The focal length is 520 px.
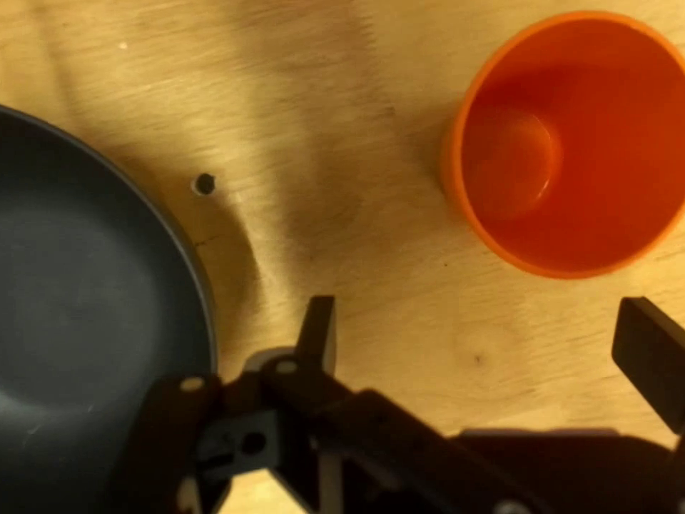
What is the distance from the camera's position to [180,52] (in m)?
0.227

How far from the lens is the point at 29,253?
238 mm

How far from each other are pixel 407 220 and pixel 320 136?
5.4cm

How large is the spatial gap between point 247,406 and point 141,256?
0.144 m

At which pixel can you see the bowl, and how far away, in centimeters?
(58, 285), 24.0 centimeters

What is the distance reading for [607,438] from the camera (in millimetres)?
92

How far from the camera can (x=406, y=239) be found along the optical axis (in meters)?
0.239

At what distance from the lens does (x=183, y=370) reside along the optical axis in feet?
0.746

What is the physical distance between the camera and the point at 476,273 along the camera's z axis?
241 mm

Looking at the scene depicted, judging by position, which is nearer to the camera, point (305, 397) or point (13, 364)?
point (305, 397)

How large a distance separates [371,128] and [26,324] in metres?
0.176

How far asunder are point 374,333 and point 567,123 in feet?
0.413

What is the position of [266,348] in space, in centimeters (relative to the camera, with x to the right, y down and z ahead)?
(-3.5, 4.3, 24.7)

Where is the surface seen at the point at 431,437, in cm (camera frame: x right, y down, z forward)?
(1.5, 3.0, 8.5)

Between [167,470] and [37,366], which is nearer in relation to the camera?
[167,470]

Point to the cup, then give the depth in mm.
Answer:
(582,150), 210 mm

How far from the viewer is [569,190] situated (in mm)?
216

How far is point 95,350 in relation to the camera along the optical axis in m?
0.245

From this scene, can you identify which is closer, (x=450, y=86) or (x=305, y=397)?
(x=305, y=397)
